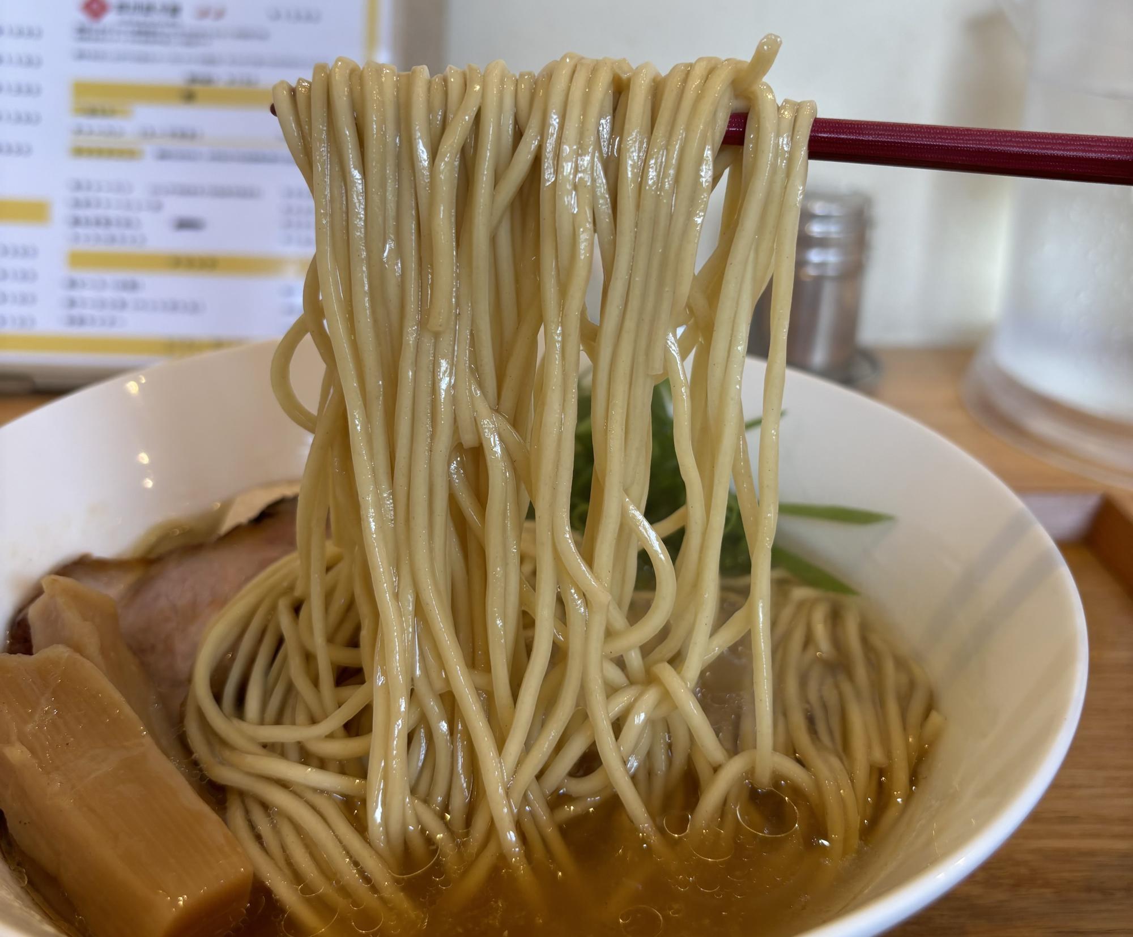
Compare the depth of the stainless steel pepper shaker and point <67, 435>; which is closer to the camera? point <67, 435>
From where this photo was taken, how far away is point <1050, 499>? 48.1 centimeters
Distance from point <203, 390> to the stainless steel pepper shaker at <825, 289>? 25.0 centimeters
what depth is point <535, 346> at 34.4 centimeters
Estimate the distance between the camera and point <203, 390>. 46.7 centimeters
